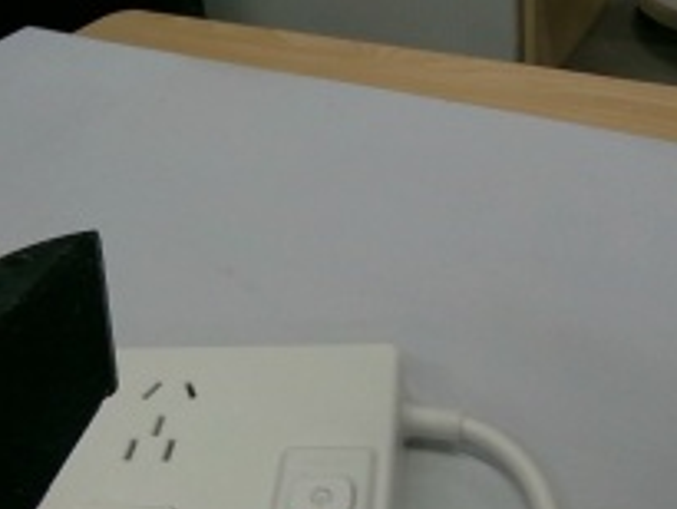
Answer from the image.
Going straight from point (543, 408) to the strip at (226, 490) covers 10.9cm.
Seen from the camera, the strip at (226, 490) lies at a depth of 21.6cm.
Measured from the camera, point (239, 487) sits behind point (64, 408) by 13.0cm.
